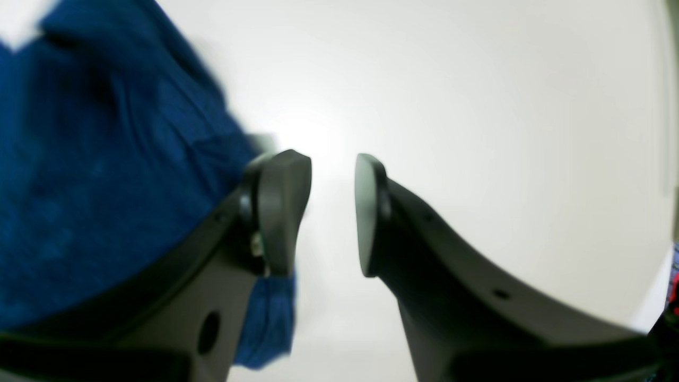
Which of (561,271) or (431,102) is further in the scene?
(561,271)

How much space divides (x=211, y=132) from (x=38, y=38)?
0.256 ft

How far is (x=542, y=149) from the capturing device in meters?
0.263

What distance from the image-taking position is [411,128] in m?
0.202

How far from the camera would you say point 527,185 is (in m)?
0.268

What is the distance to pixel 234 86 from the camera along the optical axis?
0.153 metres

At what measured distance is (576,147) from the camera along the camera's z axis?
0.281 metres

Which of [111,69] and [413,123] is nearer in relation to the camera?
[111,69]

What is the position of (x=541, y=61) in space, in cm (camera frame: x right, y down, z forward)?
(16.2, -10.4, 23.1)

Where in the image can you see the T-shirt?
(96, 175)

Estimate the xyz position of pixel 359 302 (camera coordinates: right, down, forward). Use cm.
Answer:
(1.6, 8.8, 23.1)

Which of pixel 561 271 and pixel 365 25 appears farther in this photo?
pixel 561 271

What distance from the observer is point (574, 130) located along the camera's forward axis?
0.272m

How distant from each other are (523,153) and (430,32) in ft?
0.463

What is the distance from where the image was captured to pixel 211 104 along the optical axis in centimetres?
15.2

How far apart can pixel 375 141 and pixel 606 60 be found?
0.245 meters

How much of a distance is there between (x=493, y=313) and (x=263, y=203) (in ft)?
0.202

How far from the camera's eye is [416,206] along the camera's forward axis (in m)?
0.083
